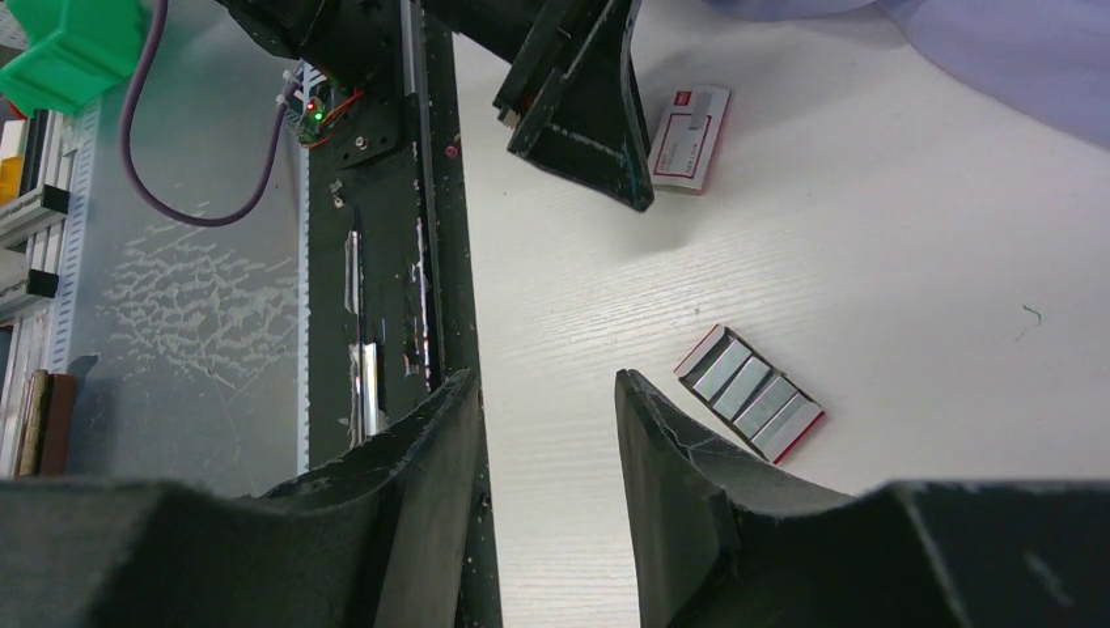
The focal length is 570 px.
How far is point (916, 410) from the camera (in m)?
0.28
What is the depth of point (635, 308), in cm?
35.4
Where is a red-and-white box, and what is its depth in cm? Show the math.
Location: (683, 144)
Edges: (658, 129), (715, 145)
Apparent span = √((715 − 658)² + (145 − 129)²) = 59 px
Actual span ≈ 3.8 cm
Distance = focal length × actual span ÷ apparent span = 570 × 3.8 ÷ 59 = 36.7 cm
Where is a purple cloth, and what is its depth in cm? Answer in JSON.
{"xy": [1022, 49], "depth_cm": 27.3}
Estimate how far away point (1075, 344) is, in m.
0.26
